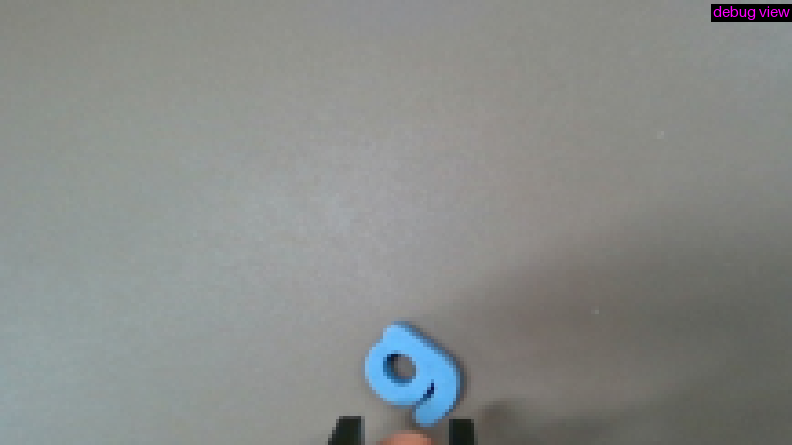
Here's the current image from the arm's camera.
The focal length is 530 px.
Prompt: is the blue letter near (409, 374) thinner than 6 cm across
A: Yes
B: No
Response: A

